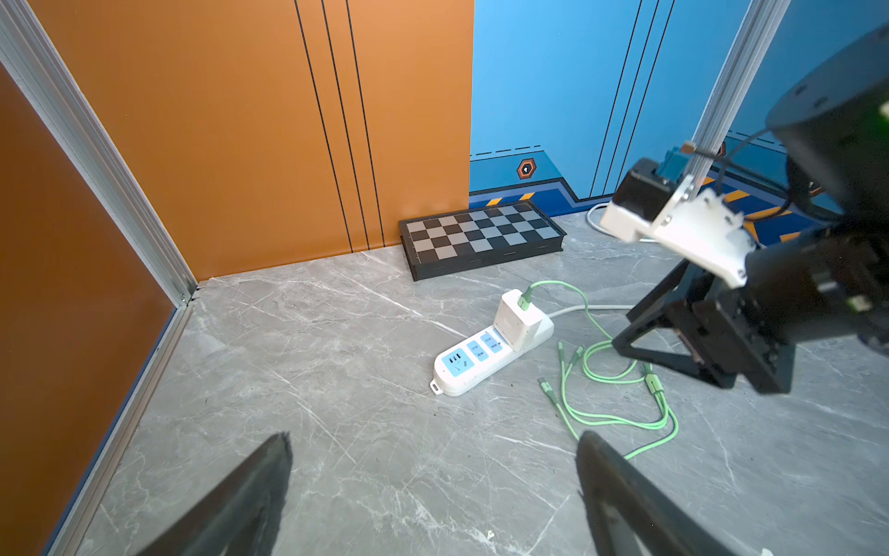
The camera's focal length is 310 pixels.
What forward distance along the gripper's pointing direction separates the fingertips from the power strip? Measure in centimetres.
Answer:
26.8
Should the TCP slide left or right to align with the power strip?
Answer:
right
